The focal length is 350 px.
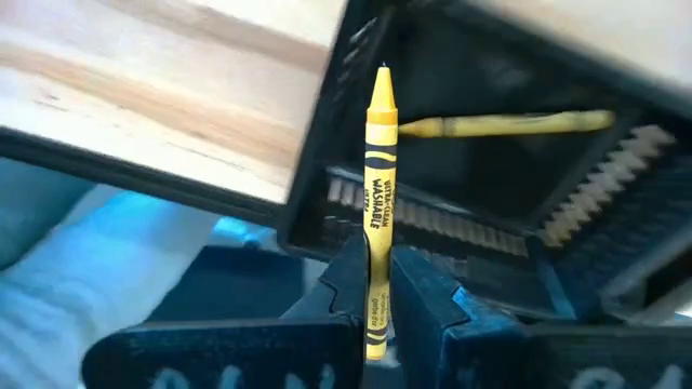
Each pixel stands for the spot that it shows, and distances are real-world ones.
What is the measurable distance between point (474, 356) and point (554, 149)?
159 mm

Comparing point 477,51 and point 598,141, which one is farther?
point 598,141

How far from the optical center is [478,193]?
0.20m

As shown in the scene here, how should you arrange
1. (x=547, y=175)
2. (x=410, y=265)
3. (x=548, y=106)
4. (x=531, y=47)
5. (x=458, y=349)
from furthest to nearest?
1. (x=547, y=175)
2. (x=548, y=106)
3. (x=531, y=47)
4. (x=410, y=265)
5. (x=458, y=349)

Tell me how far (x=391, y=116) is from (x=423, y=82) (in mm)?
78

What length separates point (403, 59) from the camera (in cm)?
15.3

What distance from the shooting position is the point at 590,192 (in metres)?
0.18

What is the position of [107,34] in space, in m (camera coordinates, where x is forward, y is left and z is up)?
(0.153, 0.108, 0.071)

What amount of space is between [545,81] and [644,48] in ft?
0.13

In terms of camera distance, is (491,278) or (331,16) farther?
(491,278)

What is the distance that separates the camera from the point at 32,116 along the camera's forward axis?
18.1 centimetres

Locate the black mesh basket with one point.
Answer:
(562, 205)

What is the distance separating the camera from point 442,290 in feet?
0.24

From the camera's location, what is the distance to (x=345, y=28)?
3.85 inches

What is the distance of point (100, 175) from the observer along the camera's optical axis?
201mm

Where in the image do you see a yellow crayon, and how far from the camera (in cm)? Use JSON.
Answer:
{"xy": [377, 185], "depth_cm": 9.7}

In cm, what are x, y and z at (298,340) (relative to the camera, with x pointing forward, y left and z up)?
(3.6, 0.5, -1.5)

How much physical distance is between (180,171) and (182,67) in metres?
0.06

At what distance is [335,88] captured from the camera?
0.11m
